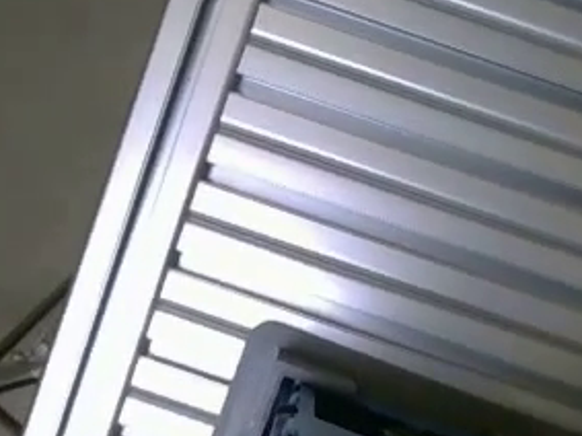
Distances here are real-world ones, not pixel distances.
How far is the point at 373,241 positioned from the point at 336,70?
0.249 feet

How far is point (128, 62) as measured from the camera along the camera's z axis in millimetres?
1175

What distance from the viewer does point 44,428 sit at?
1.137 ft

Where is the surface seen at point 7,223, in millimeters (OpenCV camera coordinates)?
(-401, 9, 1160)

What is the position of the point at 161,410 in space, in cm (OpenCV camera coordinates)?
(-5.6, 8.3, 34.7)

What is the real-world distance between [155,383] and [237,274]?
59 mm

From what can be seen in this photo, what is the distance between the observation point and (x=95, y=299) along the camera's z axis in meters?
0.35

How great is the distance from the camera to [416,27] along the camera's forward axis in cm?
36.3

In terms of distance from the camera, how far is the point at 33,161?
116.8 centimetres

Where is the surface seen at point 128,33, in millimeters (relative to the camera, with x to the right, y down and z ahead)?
(-228, -255, 1179)

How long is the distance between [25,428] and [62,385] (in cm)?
2.5

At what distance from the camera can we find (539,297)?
0.35m

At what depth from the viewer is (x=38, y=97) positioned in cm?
117.6

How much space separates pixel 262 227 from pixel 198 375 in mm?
70

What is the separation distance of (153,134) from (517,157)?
0.16 metres

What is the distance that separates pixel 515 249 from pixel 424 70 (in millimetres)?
87

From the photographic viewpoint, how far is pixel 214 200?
0.36 m

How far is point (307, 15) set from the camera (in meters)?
0.37
